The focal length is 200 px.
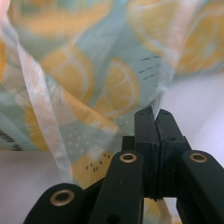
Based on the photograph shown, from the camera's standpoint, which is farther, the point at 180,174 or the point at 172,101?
the point at 172,101

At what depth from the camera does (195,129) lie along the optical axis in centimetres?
13.9

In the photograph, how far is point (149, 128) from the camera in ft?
0.300

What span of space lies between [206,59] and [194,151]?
12.5 cm

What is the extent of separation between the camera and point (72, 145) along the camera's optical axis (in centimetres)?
11.2

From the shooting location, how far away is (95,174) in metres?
0.104

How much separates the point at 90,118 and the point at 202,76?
103 millimetres

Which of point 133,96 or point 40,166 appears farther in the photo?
point 133,96

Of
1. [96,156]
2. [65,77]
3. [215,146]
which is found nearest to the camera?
[96,156]

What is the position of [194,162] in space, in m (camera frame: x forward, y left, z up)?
(0.065, -0.027, -0.017)

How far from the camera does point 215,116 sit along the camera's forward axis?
0.469 feet

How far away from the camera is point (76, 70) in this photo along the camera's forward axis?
16.0 cm

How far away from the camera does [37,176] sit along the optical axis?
0.107 metres

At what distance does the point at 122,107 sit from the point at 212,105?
2.70 inches

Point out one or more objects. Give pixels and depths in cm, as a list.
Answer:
- pale ribbon (45, 122): 11.5 cm

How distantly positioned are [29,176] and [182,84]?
4.87 inches

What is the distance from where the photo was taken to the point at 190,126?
140 millimetres

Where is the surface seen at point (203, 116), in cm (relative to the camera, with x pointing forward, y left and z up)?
(14.3, -6.8, -0.3)
